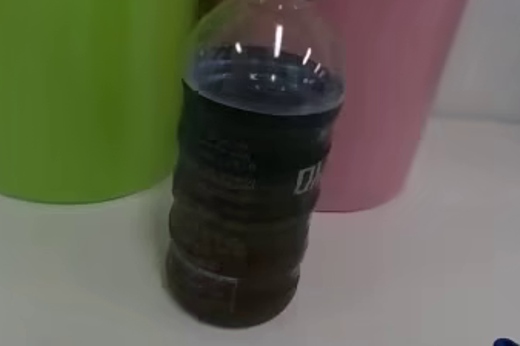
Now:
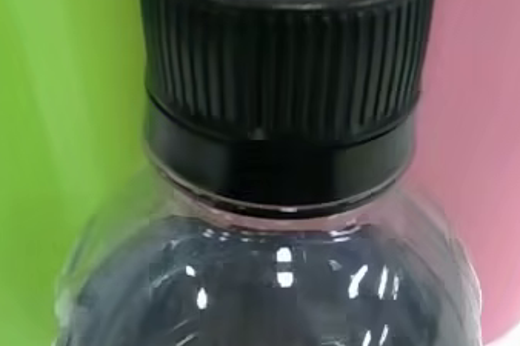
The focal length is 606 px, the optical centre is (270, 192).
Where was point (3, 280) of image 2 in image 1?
[101, 113]
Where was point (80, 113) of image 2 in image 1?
[162, 20]
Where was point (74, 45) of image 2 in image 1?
out of view
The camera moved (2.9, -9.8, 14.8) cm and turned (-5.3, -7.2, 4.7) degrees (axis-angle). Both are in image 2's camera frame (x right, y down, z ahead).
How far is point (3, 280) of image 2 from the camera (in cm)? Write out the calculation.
Same point in image 1: (101, 113)
Lens distortion: small
With the camera's turn undone = (101, 113) rotated by (5.3, 7.2, -4.7) degrees = (171, 69)
Disparity in y = 69 − 280 = -211 px
Pixels from centre = 69 − 192 = -123 px
Depth = (focal length × move down − pixels from centre × move ahead) / disparity = (606 × (-9.8) − (-123) × 14.8) / (-211) = (-5938.8 − (-1820.4)) / (-211) = -4118.4 / (-211) = 19.5 cm
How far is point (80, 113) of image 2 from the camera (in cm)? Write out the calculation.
Same point in image 1: (162, 20)
Lens distortion: small
With the camera's turn undone = (162, 20) rotated by (5.3, 7.2, -4.7) degrees = (221, -32)
Disparity in y = -32 − 113 = -145 px
Pixels from centre = -32 − 192 = -224 px
Depth = (focal length × move down − pixels from centre × move ahead) / disparity = (606 × (-9.8) − (-224) × 14.8) / (-145) = (-5938.8 − (-3315.2)) / (-145) = -2623.6 / (-145) = 18.1 cm
